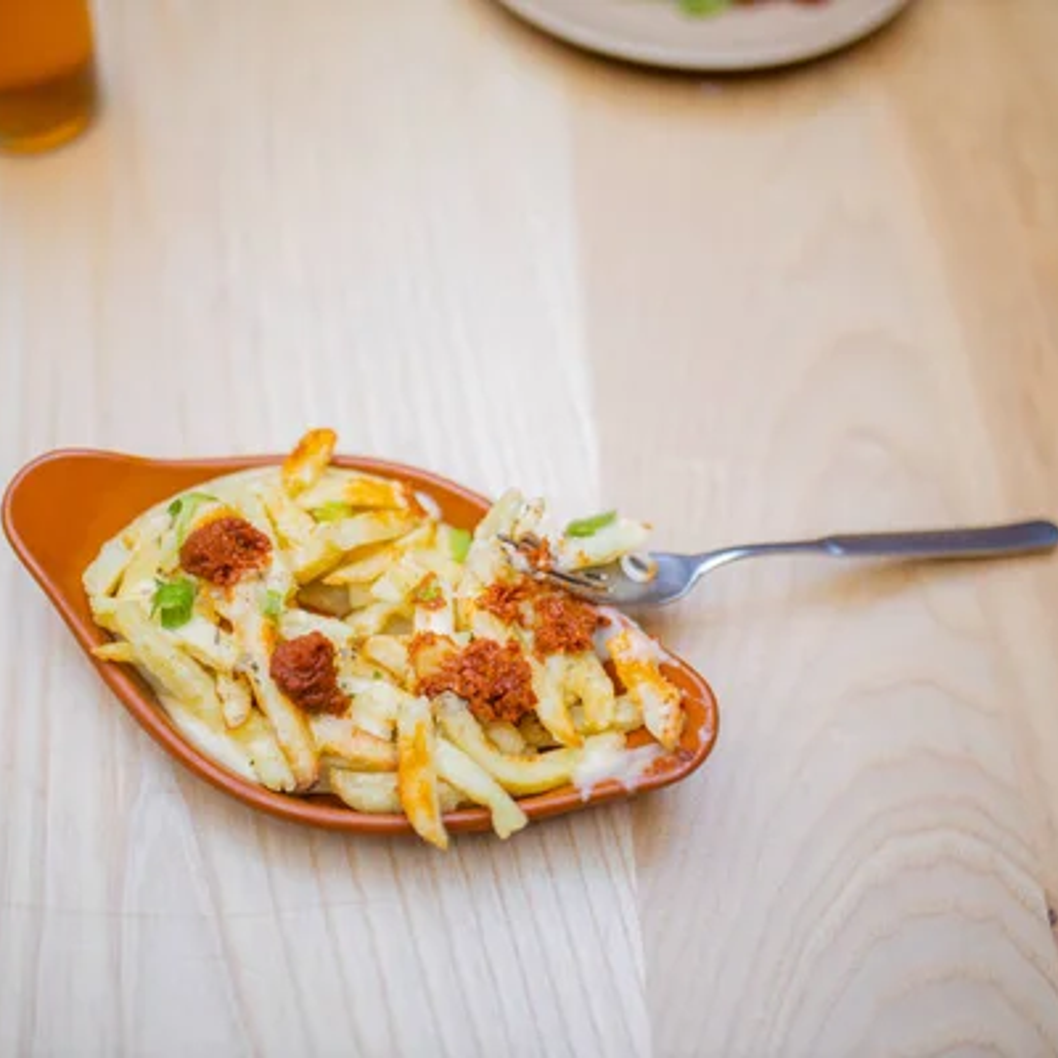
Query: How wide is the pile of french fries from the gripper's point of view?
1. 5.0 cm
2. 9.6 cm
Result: 2.
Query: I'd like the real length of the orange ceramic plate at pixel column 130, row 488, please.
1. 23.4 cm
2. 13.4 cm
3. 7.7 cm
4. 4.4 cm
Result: 1.
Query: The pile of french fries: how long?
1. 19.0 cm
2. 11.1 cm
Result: 1.
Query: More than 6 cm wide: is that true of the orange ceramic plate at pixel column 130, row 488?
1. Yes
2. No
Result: 1.
